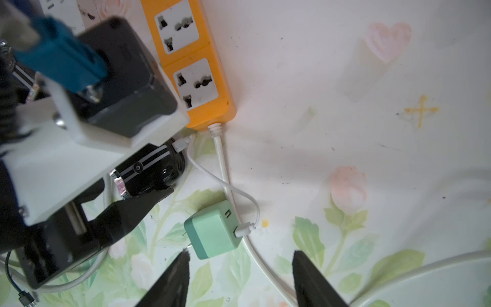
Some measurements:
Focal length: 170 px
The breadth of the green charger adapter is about 49 mm.
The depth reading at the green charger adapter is 161 mm.
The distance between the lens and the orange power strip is 150 mm.
